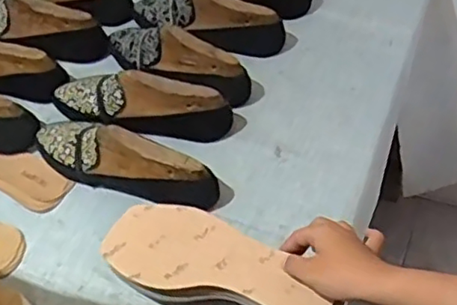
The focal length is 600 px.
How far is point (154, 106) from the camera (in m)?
0.756
